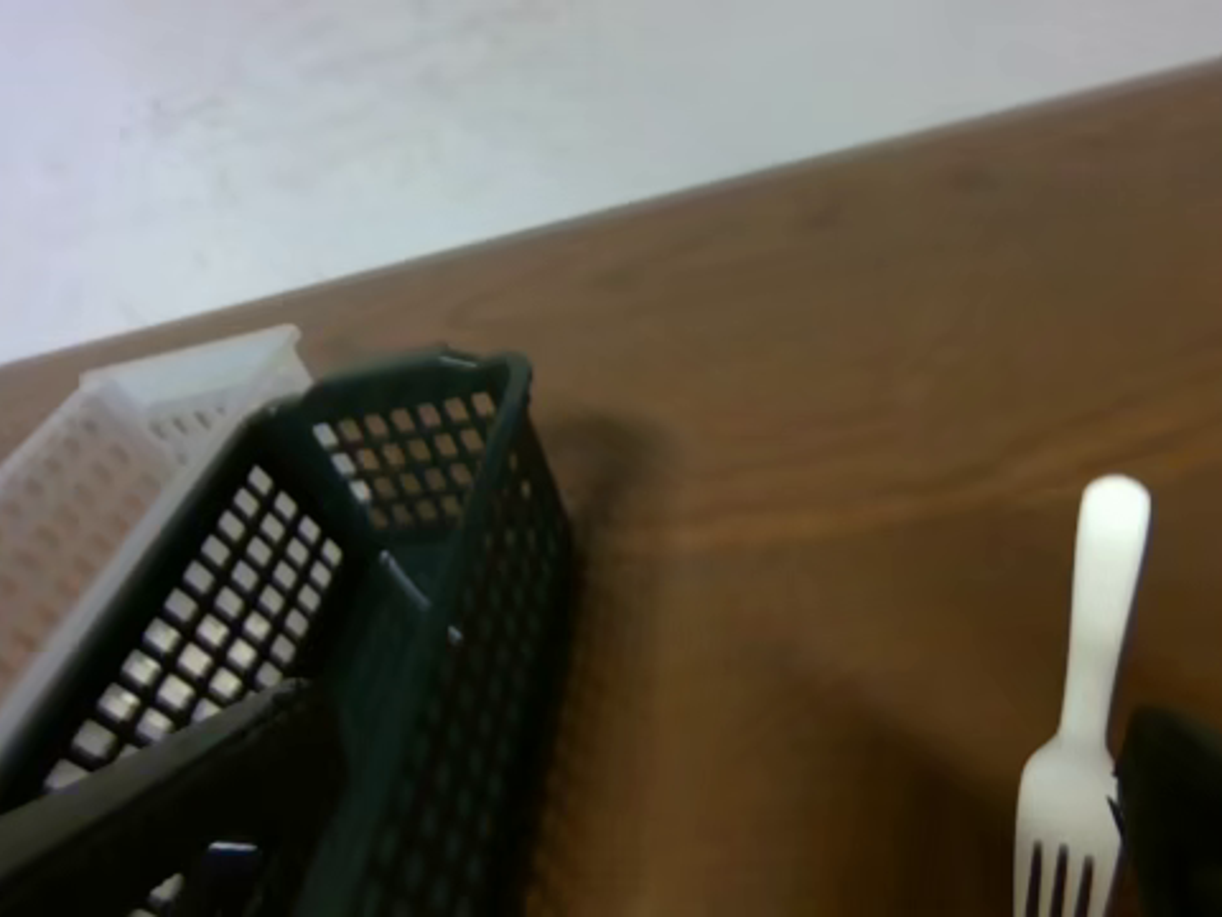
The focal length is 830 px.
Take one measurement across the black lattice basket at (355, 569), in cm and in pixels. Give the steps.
Physical size ≈ 14.3 cm
Edge pixels: (142, 561), (556, 680)
Size in the image = √((556 - 142)² + (680 - 561)²) = 431 px
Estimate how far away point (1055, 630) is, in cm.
26.6
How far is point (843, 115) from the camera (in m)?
0.55
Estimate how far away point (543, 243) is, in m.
0.60
